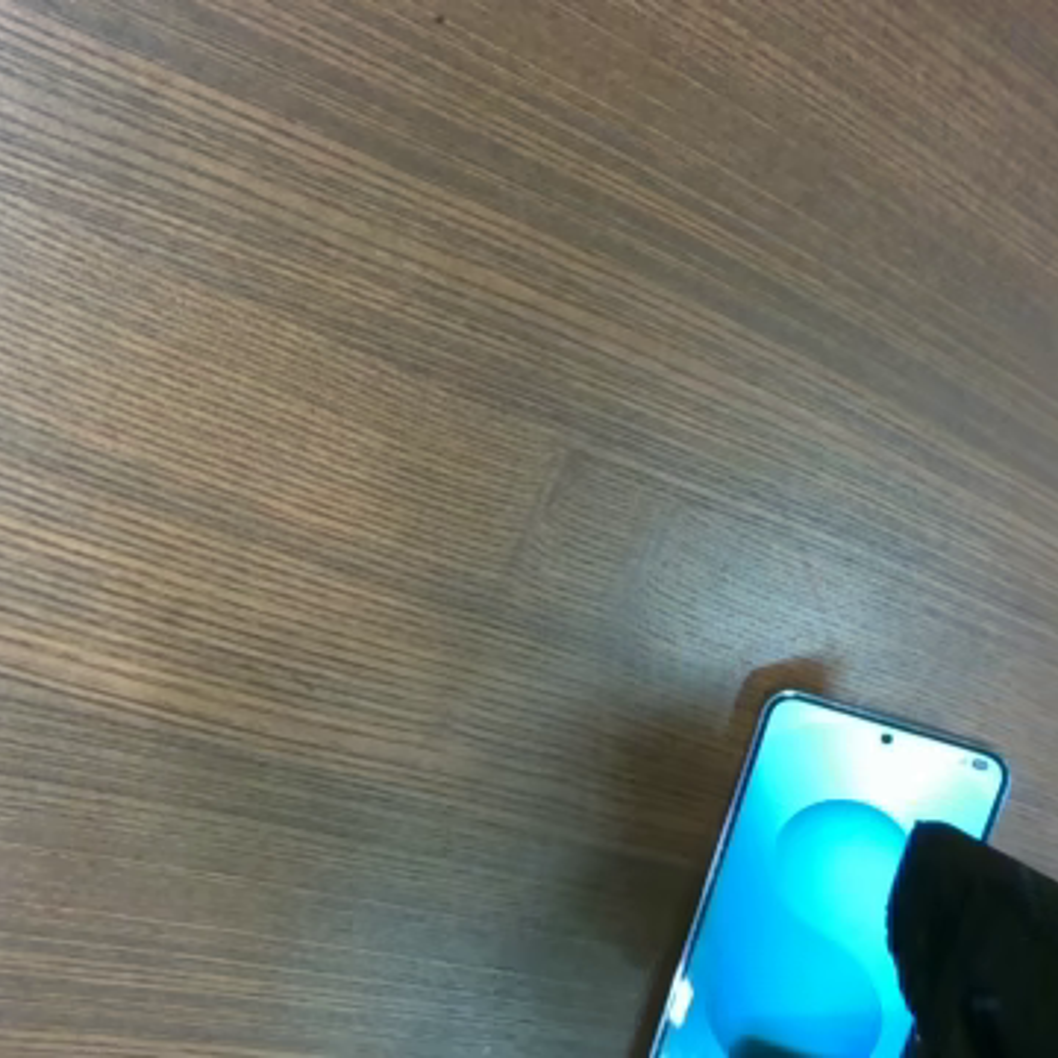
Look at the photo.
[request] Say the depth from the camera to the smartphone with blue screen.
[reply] Around 29.3 centimeters.
